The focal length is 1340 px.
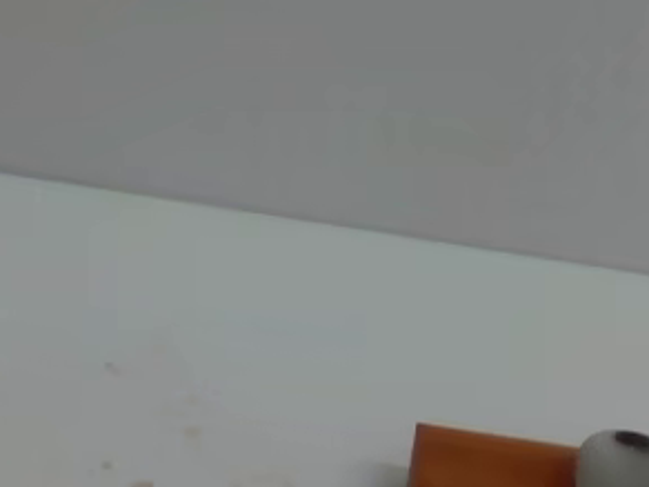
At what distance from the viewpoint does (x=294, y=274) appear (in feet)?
1.342

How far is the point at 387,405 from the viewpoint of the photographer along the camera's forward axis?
0.343 meters

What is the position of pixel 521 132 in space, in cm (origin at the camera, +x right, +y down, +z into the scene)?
(6.2, -3.5, 42.1)

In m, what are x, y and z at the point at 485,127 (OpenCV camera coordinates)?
(0.051, -0.036, 0.422)

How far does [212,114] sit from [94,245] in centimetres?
5.8

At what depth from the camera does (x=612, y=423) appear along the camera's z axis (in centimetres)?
34.9

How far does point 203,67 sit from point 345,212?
66 millimetres

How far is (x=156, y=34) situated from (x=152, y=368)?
12.6cm

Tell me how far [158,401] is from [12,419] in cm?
3.5

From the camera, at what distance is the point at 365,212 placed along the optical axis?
441 mm

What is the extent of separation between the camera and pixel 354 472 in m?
0.313

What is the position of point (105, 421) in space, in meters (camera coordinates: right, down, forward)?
(-0.051, 0.041, 0.321)

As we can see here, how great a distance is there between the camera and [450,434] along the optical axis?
0.299 m

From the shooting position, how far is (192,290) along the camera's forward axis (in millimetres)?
391

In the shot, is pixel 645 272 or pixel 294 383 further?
pixel 645 272

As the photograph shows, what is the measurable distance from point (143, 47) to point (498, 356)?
0.151 metres

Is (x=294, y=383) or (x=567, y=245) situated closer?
(x=294, y=383)

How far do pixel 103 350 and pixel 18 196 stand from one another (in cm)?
10.6

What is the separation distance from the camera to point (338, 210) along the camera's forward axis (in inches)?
17.42

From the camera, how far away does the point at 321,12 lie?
0.413 metres
